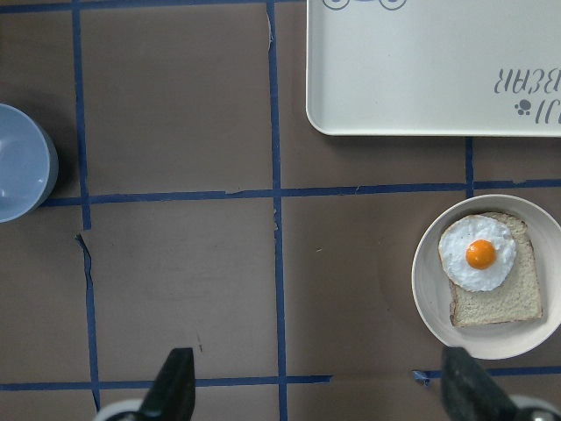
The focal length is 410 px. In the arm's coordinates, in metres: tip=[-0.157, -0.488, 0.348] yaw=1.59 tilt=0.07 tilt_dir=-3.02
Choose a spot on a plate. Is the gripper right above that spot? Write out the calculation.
Plate: pixel (509, 339)
Where the gripper would land: (295, 246)
Error right in the picture: about 0.265 m
Error up in the picture: about -0.117 m
Picture right, in the arm's axes = (cos(yaw), sin(yaw)) = (cos(1.59), sin(1.59)) = (-0.019, 1.000)
Picture up, in the arm's axes = (-sin(yaw), cos(yaw)) = (-1.000, -0.019)
Move = error right * picture right + error up * picture up = 0.265 * (-0.019, 1.000) + (-0.117) * (-1.000, -0.019) = (0.112, 0.267) m
Target = tip + move = (-0.157, -0.488) + (0.112, 0.267) = (-0.045, -0.221) m
Distance to move = sqrt(0.112^2 + 0.267^2) = 0.290 m
Lined up (within 0.02 m)? 0.290 >= 0.02, so no
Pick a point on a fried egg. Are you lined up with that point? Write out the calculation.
Fried egg: pixel (476, 246)
Where the gripper would land: (295, 246)
Error right in the picture: about 0.212 m
Error up in the picture: about 0.003 m
Picture right, in the arm's axes = (cos(yaw), sin(yaw)) = (cos(1.59), sin(1.59)) = (-0.019, 1.000)
Picture up, in the arm's axes = (-sin(yaw), cos(yaw)) = (-1.000, -0.019)
Move = error right * picture right + error up * picture up = 0.212 * (-0.019, 1.000) + 0.003 * (-1.000, -0.019) = (-0.007, 0.212) m
Target = tip + move = (-0.157, -0.488) + (-0.007, 0.212) = (-0.164, -0.276) m
Distance to move = sqrt((-0.007)^2 + 0.212^2) = 0.212 m
Lined up (within 0.02 m)? 0.212 >= 0.02, so no
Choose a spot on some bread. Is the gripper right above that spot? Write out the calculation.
Bread: pixel (514, 300)
Where the gripper would land: (295, 246)
Error right in the picture: about 0.268 m
Error up in the picture: about -0.066 m
Picture right, in the arm's axes = (cos(yaw), sin(yaw)) = (cos(1.59), sin(1.59)) = (-0.019, 1.000)
Picture up, in the arm's axes = (-sin(yaw), cos(yaw)) = (-1.000, -0.019)
Move = error right * picture right + error up * picture up = 0.268 * (-0.019, 1.000) + (-0.066) * (-1.000, -0.019) = (0.061, 0.269) m
Target = tip + move = (-0.157, -0.488) + (0.061, 0.269) = (-0.096, -0.219) m
Distance to move = sqrt(0.061^2 + 0.269^2) = 0.276 m
Lined up (within 0.02 m)? 0.276 >= 0.02, so no
